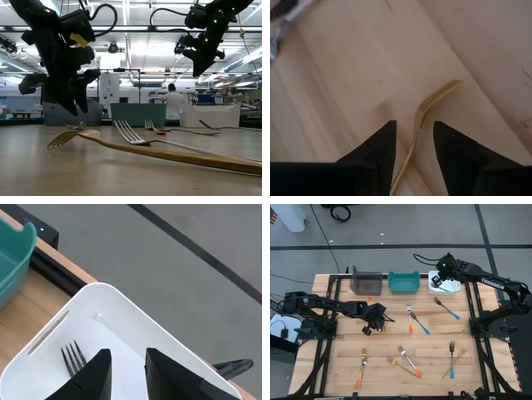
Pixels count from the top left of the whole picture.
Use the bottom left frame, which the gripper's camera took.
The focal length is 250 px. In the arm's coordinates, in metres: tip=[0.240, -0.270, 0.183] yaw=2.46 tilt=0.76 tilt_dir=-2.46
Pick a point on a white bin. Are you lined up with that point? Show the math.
White bin: at (117, 318)
Going straight down, the gripper lands at: (83, 392)
Error right in the picture ≈ 0.031 m
Error up in the picture ≈ 0.076 m
Picture right, in the arm's axes = (cos(yaw), sin(yaw)) = (cos(2.46), sin(2.46)) = (-0.777, 0.630)
Picture up, in the arm's axes = (-sin(yaw), cos(yaw)) = (-0.630, -0.777)
Move = error right * picture right + error up * picture up = 0.031 * (-0.777, 0.630) + 0.076 * (-0.630, -0.777) = (-0.072, -0.040) m
Goal = tip + move = (0.240, -0.270) + (-0.072, -0.040) = (0.168, -0.310) m
Length of the move = sqrt((-0.072)^2 + (-0.040)^2) = 0.082 m
Lined up (within 0.02 m)? 0.082 >= 0.02, so no
